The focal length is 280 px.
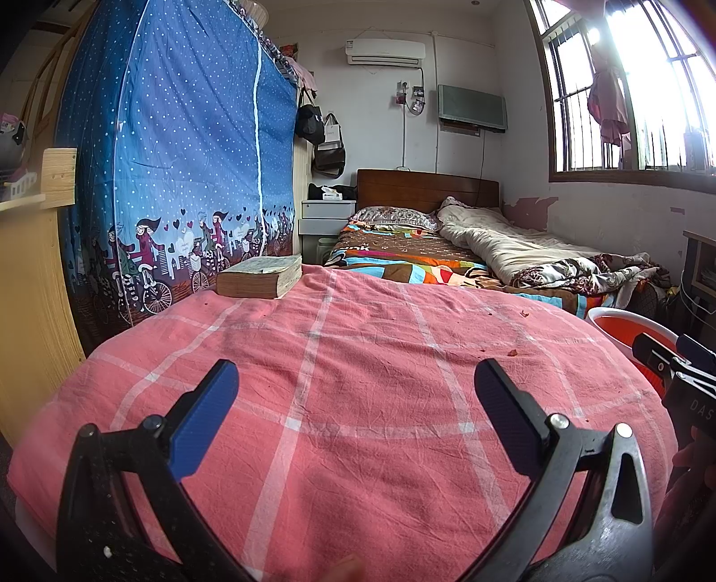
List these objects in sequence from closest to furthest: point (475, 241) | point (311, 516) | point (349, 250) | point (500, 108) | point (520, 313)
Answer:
point (311, 516), point (520, 313), point (349, 250), point (475, 241), point (500, 108)

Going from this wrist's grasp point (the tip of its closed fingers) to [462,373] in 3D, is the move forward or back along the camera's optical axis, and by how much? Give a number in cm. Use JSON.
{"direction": "forward", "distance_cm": 6.1}

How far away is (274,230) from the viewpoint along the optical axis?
4.673ft

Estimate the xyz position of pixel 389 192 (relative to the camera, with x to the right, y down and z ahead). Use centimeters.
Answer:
(33.5, -86.8, 245.6)

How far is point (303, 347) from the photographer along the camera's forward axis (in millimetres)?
220

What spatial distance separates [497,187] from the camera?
241.3 cm

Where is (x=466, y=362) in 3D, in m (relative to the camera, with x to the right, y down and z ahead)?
(0.093, 0.063, 0.204)

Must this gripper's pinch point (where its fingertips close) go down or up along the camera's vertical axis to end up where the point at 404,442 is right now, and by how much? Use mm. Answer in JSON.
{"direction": "down", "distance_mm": 54}

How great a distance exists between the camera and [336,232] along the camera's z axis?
2.178m

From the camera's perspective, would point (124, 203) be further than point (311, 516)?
Yes

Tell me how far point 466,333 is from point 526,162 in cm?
243.4

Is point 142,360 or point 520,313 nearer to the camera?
point 142,360

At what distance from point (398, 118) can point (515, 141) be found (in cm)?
118.0

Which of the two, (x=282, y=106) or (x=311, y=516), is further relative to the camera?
(x=282, y=106)

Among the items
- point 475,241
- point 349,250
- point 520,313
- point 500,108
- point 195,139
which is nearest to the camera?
point 520,313

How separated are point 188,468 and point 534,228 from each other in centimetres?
243.4

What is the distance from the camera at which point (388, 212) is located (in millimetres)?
2190

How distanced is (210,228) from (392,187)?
196.3 cm

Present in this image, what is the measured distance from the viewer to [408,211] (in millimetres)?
2175

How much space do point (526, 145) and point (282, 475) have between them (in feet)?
8.840

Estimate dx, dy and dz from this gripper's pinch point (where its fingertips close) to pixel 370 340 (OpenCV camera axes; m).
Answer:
(0.015, 0.014, 0.108)

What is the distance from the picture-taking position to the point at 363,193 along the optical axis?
247.7 centimetres

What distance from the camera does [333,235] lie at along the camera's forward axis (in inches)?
85.94

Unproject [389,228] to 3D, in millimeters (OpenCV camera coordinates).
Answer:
(284, -445, 2115)

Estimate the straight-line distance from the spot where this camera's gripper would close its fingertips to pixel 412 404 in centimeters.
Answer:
6.7

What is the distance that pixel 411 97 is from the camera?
2.260m

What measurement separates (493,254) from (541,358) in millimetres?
940
